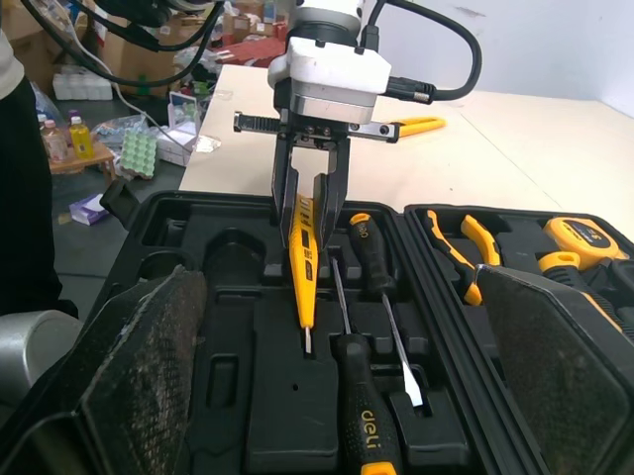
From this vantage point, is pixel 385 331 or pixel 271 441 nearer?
pixel 271 441

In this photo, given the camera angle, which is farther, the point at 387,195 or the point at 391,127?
the point at 387,195

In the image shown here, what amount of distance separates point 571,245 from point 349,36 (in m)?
0.226

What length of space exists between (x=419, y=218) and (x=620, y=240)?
16.7cm

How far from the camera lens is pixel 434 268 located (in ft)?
0.845

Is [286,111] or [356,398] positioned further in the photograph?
[286,111]

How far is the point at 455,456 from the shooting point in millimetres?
171

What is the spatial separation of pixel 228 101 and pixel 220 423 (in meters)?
0.483

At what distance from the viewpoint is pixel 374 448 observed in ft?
0.527

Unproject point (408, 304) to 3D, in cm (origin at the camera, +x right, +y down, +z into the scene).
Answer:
(5.5, 4.1, 23.7)

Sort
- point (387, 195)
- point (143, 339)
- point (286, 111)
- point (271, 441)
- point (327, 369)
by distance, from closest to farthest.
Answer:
point (143, 339) → point (271, 441) → point (327, 369) → point (286, 111) → point (387, 195)

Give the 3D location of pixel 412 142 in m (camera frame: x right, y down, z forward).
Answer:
(0.125, -0.124, 0.514)

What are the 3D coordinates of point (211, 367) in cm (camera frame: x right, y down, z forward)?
(-5.6, 6.8, 20.3)

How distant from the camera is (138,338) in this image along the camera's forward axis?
2.47 inches

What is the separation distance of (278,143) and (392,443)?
0.182 meters

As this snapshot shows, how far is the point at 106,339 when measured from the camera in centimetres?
6.1

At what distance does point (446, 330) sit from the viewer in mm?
218

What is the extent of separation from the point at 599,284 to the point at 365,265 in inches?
6.82

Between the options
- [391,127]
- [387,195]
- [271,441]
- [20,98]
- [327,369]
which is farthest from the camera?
[20,98]

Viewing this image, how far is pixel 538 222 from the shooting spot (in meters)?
0.330

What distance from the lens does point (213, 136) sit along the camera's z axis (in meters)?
0.456

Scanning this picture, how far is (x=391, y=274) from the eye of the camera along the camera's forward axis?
25.9 centimetres
